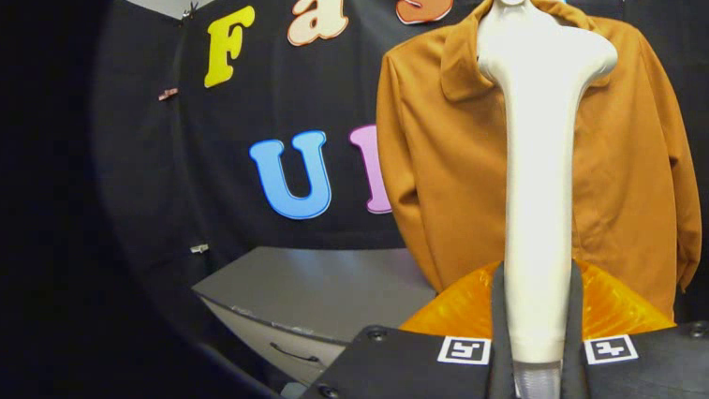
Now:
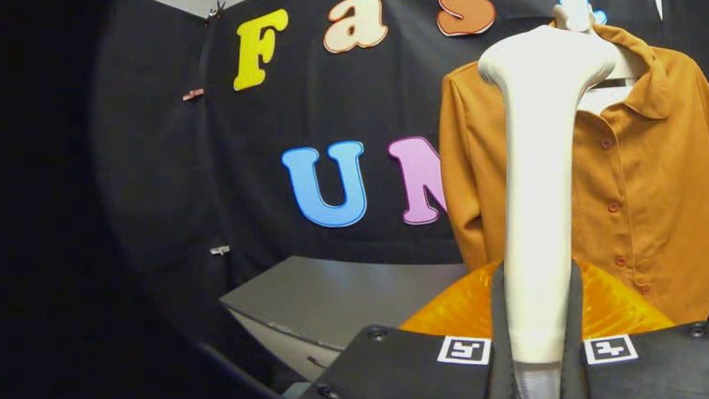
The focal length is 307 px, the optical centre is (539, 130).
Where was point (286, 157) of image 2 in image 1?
[253, 151]
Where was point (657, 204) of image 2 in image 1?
[600, 177]
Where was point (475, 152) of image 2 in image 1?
[409, 123]
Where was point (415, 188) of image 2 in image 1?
[375, 176]
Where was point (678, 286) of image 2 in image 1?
[634, 268]
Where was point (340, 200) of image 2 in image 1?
[306, 191]
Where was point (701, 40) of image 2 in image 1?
[661, 20]
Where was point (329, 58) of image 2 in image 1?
[292, 51]
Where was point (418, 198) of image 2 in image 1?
[378, 185]
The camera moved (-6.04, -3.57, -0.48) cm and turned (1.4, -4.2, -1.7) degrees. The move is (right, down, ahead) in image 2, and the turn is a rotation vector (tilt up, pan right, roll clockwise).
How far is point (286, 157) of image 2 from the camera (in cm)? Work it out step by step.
Match in image 1: (253, 151)
Lens distortion: too large to triangulate
Estimated depth ~ 77.7 cm
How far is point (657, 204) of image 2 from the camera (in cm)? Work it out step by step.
Match in image 1: (600, 177)
Lens distortion: too large to triangulate
Estimated depth ~ 42.1 cm
